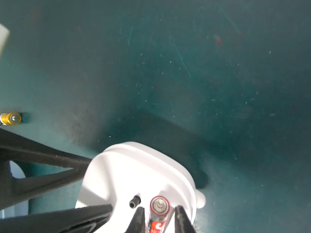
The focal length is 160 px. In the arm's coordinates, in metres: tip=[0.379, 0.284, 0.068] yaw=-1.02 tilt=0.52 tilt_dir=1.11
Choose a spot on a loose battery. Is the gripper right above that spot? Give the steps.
Loose battery: pixel (3, 119)
Where the gripper would land: (159, 209)
Gap right in the image ~ -0.217 m
Gap up in the image ~ 0.054 m
Image right, in the arm's axes = (cos(yaw), sin(yaw)) = (cos(-1.02), sin(-1.02)) = (0.523, -0.852)
Image up, in the arm's axes = (-sin(yaw), cos(yaw)) = (0.852, 0.523)
Move = gap right * image right + gap up * image up = -0.217 * (0.523, -0.852) + 0.054 * (0.852, 0.523) = (-0.067, 0.213) m
Goal = tip + move = (0.379, 0.284) + (-0.067, 0.213) = (0.312, 0.497) m
Distance to move = sqrt((-0.067)**2 + 0.213**2) = 0.223 m
Lined up (within 0.02 m)? 0.223 >= 0.02, so no
